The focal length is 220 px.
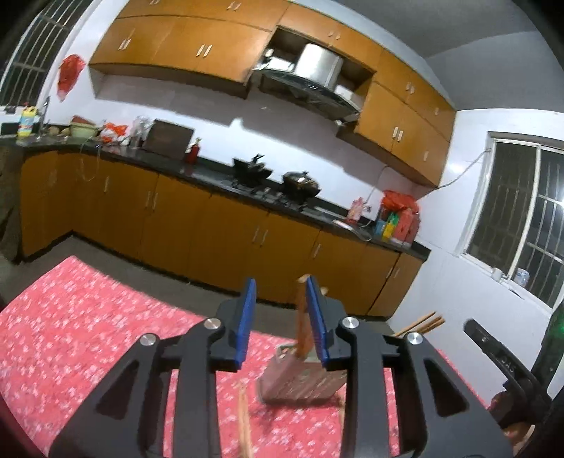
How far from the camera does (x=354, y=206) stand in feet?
6.56

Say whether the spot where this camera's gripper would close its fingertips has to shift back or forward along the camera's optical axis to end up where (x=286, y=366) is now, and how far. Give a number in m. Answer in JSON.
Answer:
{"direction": "forward", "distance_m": 0.111}

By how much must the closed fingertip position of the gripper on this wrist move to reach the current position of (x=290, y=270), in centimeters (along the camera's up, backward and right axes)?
(-26.0, -141.6, 7.0)

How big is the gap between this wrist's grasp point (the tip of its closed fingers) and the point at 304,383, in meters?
0.23

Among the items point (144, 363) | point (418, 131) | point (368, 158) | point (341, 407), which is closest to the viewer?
point (144, 363)

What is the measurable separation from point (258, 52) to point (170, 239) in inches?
59.67

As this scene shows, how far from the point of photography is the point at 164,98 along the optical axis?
1.50m

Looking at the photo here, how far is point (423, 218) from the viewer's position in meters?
1.92

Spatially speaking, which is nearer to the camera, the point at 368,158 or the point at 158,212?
the point at 158,212

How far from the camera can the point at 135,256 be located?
1332 millimetres

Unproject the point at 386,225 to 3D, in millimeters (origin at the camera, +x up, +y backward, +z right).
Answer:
(42, -1981, 1048)

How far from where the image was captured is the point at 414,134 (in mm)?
1582

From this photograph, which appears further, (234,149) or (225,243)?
(234,149)

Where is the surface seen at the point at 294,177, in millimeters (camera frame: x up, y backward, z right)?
(393, -1599, 100)

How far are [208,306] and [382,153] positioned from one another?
1.91m

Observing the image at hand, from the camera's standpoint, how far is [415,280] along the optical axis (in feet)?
5.90

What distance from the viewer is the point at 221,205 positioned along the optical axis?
1328 mm

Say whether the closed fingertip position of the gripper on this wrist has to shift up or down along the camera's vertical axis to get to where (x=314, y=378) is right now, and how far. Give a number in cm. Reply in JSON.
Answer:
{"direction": "down", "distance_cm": 17.9}

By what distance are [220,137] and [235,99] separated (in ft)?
1.24

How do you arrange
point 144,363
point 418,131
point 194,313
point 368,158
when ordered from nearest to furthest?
point 144,363
point 194,313
point 418,131
point 368,158

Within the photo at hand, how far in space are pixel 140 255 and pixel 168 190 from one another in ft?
1.79

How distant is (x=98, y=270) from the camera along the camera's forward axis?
1.08 metres

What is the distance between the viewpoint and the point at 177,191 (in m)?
1.25

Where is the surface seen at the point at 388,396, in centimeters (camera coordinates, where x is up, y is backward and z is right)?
(-38.2, -33.9, 24.7)

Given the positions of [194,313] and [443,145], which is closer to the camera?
[194,313]

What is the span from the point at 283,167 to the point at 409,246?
147.5cm

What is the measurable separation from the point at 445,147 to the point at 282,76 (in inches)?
70.00
